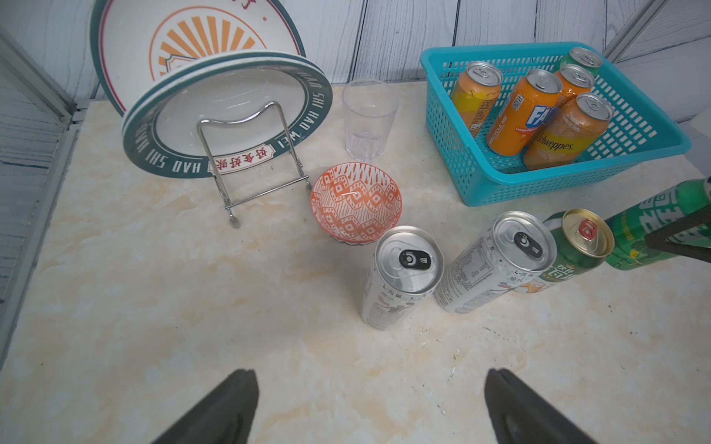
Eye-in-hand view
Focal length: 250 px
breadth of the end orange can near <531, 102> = 5.8 cm.
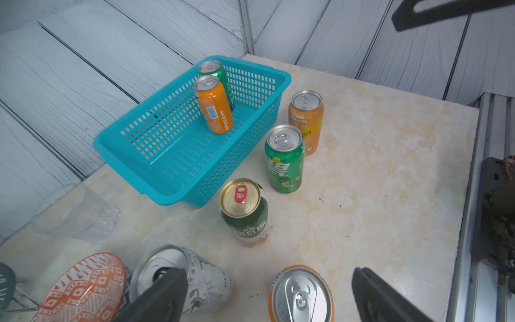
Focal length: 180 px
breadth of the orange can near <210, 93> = 6.2 cm.
